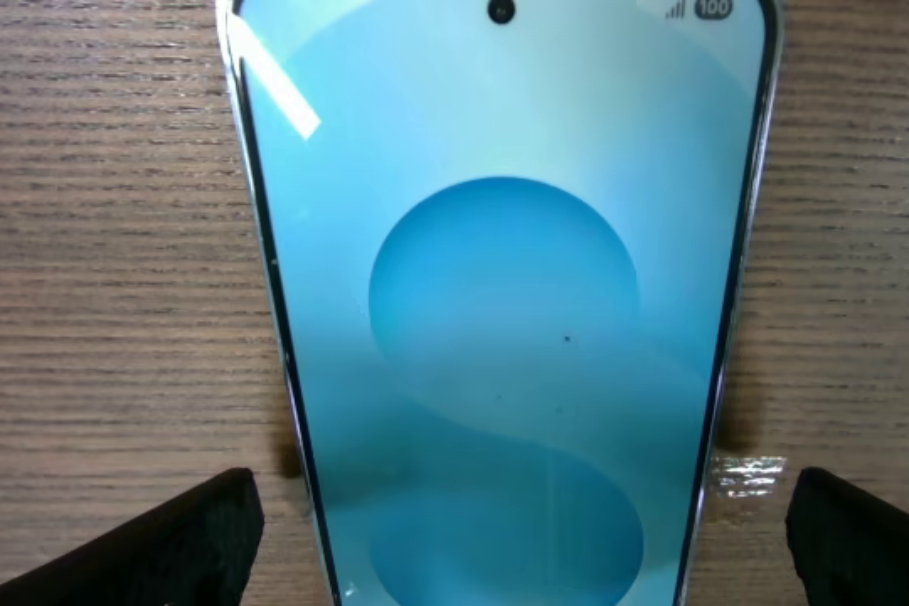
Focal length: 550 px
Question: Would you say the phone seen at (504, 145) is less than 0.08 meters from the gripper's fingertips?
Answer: Yes.

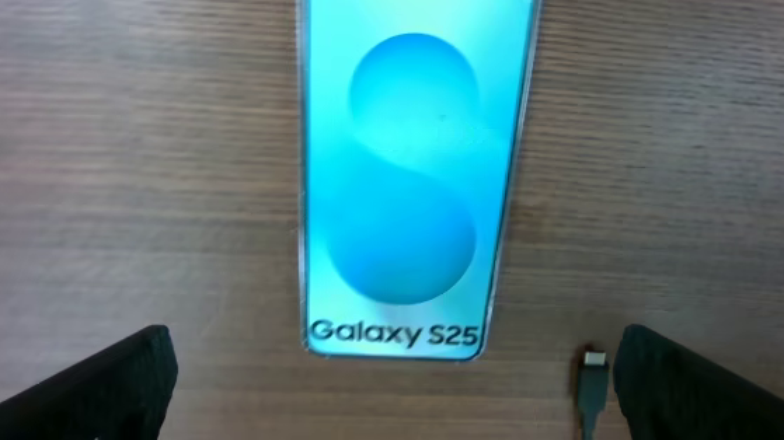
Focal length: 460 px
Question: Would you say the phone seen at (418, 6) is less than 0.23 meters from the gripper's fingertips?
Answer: Yes.

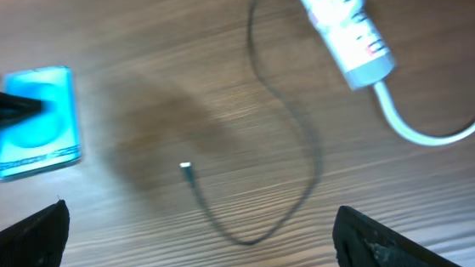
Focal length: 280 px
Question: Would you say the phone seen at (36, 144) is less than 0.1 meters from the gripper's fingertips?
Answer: No.

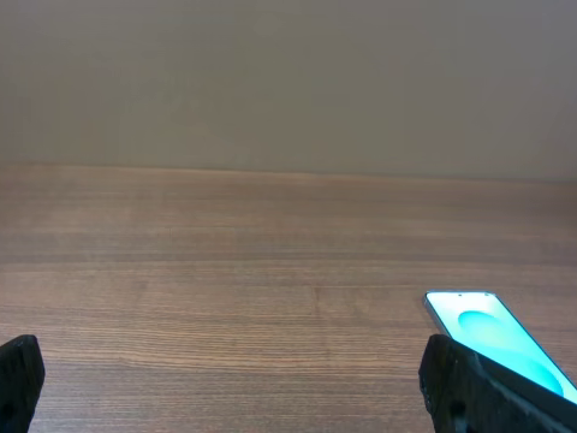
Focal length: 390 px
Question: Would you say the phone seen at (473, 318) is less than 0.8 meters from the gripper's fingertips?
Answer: Yes.

